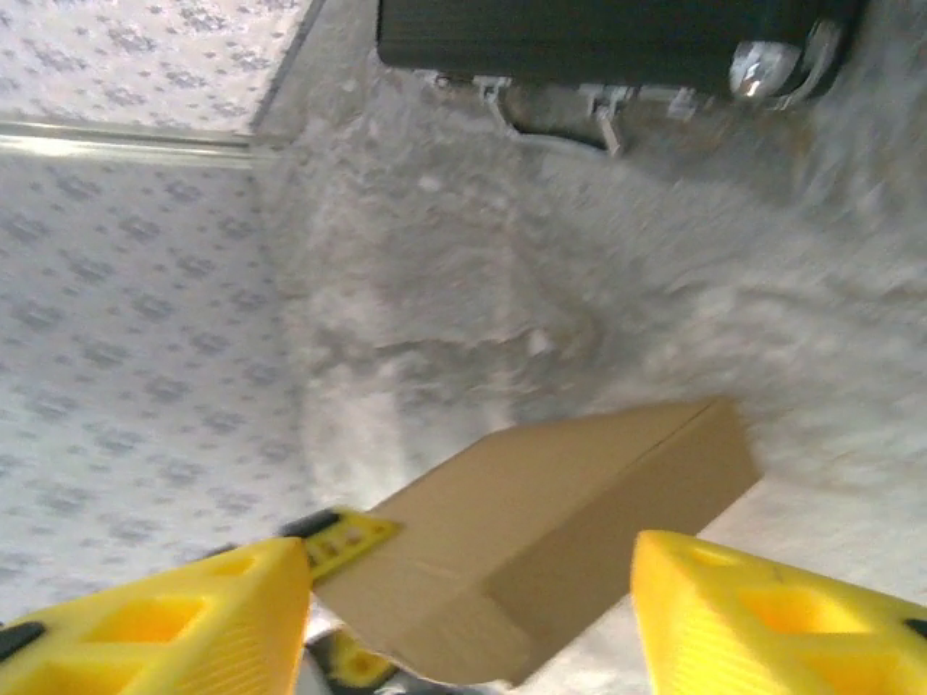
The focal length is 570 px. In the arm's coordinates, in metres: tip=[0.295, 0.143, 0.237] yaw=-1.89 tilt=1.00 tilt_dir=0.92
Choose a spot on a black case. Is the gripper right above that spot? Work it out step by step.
Black case: pixel (609, 36)
Spot straight below the gripper: right of the image
Error right in the image ≈ -0.107 m
Error up in the image ≈ 0.143 m
Image right, in the arm's axes = (cos(yaw), sin(yaw)) = (cos(-1.89), sin(-1.89)) = (-0.314, -0.949)
Image up, in the arm's axes = (-sin(yaw), cos(yaw)) = (0.949, -0.314)
Move = error right * image right + error up * image up = -0.107 * (-0.314, -0.949) + 0.143 * (0.949, -0.314) = (0.169, 0.057) m
Goal = tip + move = (0.295, 0.143) + (0.169, 0.057) = (0.464, 0.200) m
Distance to move = sqrt(0.169^2 + 0.057^2) = 0.178 m
Lined up (within 0.02 m)? 0.178 >= 0.02, so no
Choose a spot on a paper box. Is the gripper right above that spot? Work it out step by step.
Paper box: pixel (580, 521)
Spot straight below the gripper: right of the image
Error right in the image ≈ -0.069 m
Error up in the image ≈ -0.049 m
Image right, in the arm's axes = (cos(yaw), sin(yaw)) = (cos(-1.89), sin(-1.89)) = (-0.314, -0.949)
Image up, in the arm's axes = (-sin(yaw), cos(yaw)) = (0.949, -0.314)
Move = error right * image right + error up * image up = -0.069 * (-0.314, -0.949) + (-0.049) * (0.949, -0.314) = (-0.025, 0.081) m
Goal = tip + move = (0.295, 0.143) + (-0.025, 0.081) = (0.270, 0.224) m
Distance to move = sqrt((-0.025)^2 + 0.081^2) = 0.085 m
Lined up (within 0.02 m)? 0.085 >= 0.02, so no
